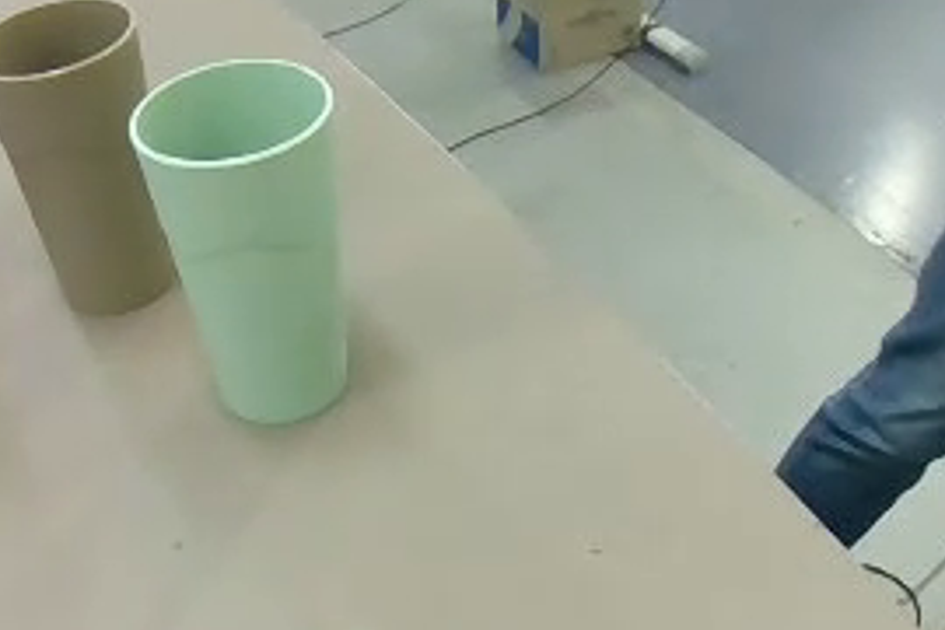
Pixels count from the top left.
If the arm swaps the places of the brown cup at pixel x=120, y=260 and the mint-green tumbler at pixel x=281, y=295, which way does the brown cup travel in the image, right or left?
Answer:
right
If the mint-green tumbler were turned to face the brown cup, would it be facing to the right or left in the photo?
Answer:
left
